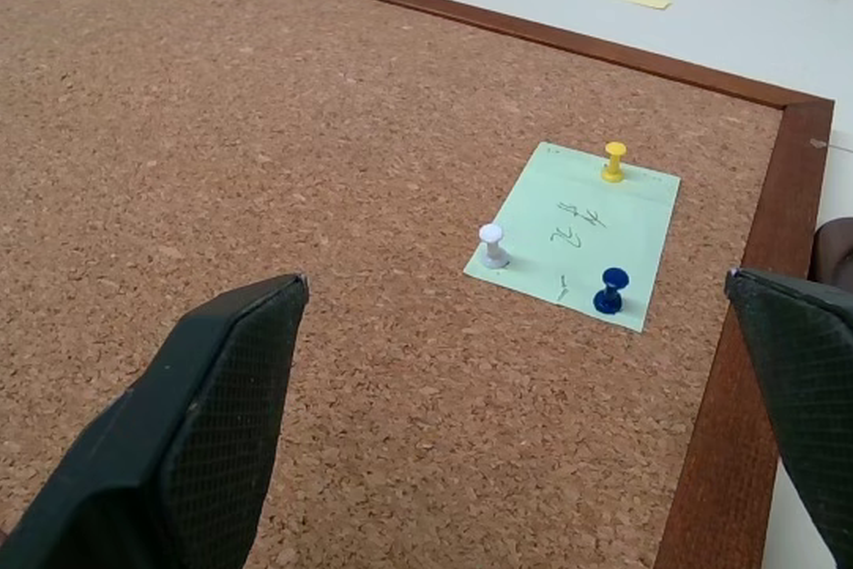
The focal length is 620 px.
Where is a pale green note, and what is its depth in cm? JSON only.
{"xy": [574, 224], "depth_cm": 19.1}
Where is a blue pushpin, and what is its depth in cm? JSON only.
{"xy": [615, 279], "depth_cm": 15.8}
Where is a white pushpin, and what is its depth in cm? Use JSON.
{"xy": [497, 259], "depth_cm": 17.6}
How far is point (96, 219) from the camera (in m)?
0.181
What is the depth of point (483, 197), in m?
0.199
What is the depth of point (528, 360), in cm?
15.2
